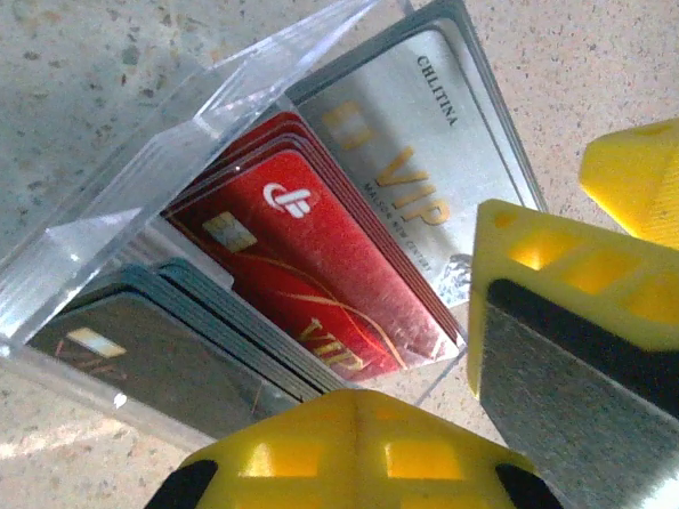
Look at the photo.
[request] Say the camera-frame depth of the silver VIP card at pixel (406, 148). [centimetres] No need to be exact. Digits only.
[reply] 11
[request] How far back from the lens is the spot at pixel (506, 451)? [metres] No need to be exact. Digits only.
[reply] 0.07
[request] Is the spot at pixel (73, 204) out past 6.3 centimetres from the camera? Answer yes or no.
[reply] Yes
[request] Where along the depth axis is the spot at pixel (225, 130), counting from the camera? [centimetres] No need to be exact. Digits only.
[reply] 9
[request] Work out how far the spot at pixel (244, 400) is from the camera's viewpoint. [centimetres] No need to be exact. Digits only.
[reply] 11
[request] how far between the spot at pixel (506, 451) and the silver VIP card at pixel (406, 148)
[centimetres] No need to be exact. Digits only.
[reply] 7
